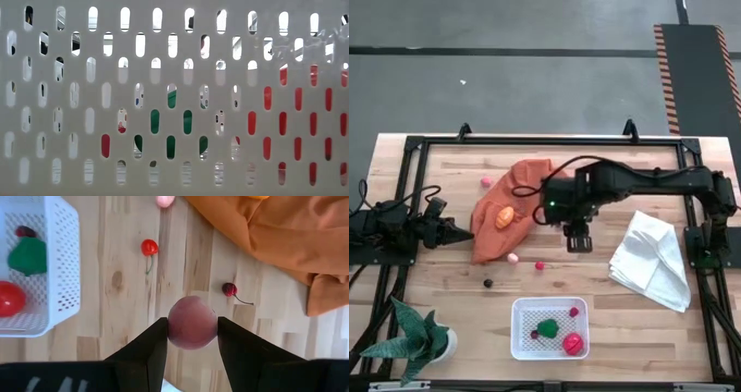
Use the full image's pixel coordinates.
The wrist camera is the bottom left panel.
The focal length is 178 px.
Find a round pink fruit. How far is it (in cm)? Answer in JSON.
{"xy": [192, 322], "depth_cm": 10.0}
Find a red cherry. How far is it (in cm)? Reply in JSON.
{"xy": [149, 248], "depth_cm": 27.3}
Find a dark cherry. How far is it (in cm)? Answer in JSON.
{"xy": [229, 289], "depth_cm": 28.2}
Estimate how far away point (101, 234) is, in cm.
29.2
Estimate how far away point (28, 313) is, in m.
0.292
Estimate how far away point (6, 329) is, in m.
0.229
